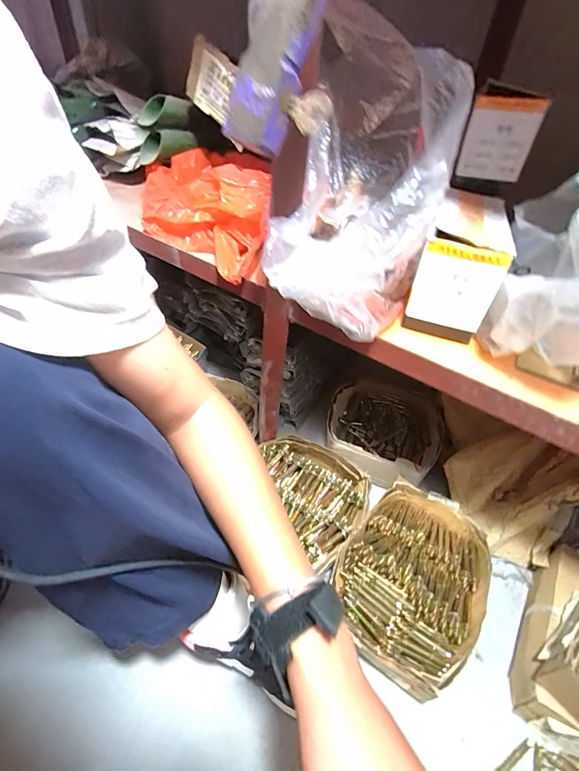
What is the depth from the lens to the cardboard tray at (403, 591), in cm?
47.9
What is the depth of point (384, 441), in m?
0.618
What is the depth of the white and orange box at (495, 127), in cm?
44.2
